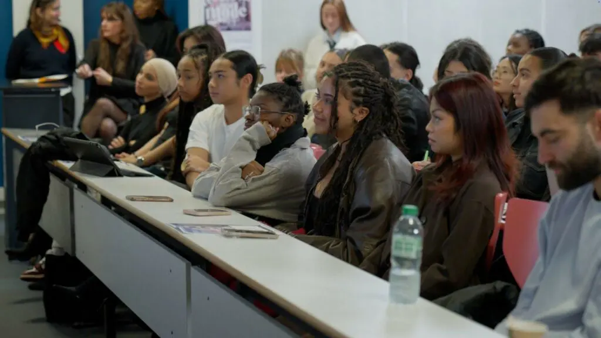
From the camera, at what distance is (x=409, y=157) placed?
4.01 meters

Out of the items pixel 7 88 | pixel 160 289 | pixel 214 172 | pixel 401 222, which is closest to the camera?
pixel 401 222

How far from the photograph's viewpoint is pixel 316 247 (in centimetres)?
259

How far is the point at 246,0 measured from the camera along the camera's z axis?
23.3 feet

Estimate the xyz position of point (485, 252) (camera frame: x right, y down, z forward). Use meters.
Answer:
(0.49, 0.22, 2.19)

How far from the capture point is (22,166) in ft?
14.1

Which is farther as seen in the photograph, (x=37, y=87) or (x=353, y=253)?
(x=37, y=87)

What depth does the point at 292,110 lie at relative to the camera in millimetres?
3205

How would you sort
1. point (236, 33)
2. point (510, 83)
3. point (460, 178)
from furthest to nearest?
1. point (236, 33)
2. point (510, 83)
3. point (460, 178)

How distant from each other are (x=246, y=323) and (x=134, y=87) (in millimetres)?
4261

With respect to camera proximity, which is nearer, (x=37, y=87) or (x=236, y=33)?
(x=37, y=87)

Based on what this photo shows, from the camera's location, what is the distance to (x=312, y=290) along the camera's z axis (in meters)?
1.84

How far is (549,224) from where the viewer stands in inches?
71.8

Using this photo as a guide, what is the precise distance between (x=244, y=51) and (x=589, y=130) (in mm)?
2543

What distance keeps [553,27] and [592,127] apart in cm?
499

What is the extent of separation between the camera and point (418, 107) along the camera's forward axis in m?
4.04

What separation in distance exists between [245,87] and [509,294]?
2.16 meters

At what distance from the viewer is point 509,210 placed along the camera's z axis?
83.4 inches

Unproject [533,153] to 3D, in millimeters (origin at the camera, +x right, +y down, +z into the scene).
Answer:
(885, -59, 3131)

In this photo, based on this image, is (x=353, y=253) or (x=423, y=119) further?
(x=423, y=119)

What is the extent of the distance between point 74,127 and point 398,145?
529cm

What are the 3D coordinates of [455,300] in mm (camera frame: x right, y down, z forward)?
(368, 312, 1959)

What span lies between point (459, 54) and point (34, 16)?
4.30m
